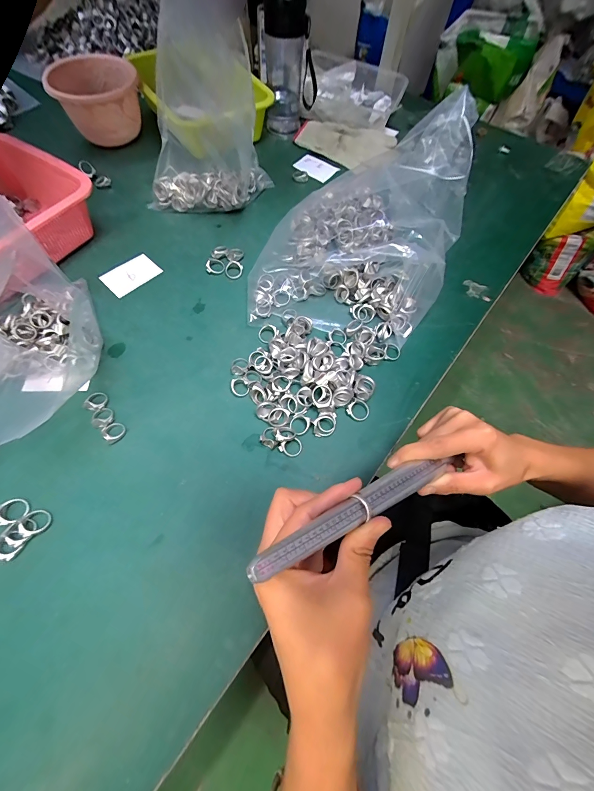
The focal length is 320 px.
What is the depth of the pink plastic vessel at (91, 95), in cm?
61.4
